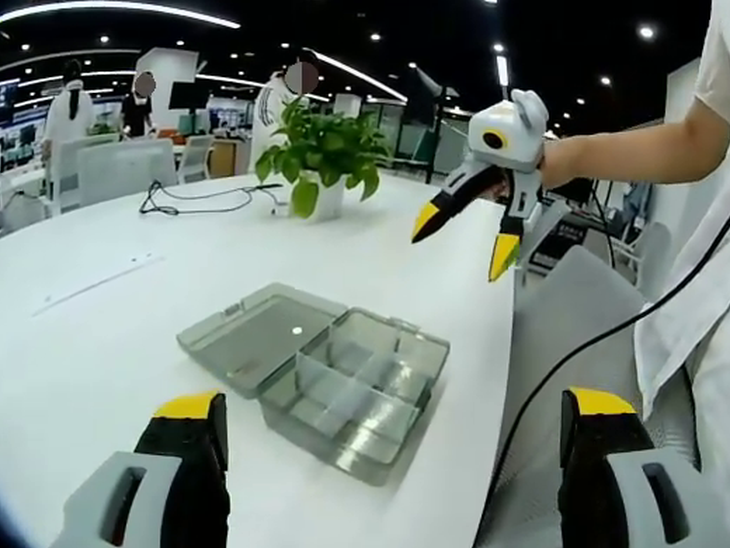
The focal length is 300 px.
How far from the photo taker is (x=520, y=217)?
26.3 centimetres

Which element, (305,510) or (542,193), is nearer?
(305,510)

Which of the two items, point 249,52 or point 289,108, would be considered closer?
point 289,108

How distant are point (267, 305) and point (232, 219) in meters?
0.43

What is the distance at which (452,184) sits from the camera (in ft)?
1.02

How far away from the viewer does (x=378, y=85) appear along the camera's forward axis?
481.4cm

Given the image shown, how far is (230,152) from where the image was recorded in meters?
4.10

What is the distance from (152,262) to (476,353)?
1.771 ft

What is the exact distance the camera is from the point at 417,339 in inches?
11.82

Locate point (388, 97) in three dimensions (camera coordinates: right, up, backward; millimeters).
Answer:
(393, 3450, -5053)

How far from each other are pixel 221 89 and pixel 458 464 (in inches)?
248.70

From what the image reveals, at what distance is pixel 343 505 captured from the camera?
0.541 ft

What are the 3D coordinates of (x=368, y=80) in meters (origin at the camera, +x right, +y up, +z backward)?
(-0.007, 3.632, -4.728)

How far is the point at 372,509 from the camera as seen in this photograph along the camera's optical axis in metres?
0.16

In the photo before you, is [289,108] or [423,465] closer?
[423,465]

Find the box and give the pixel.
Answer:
(358,380)

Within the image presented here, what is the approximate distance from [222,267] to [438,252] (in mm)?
469

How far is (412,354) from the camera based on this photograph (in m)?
0.31
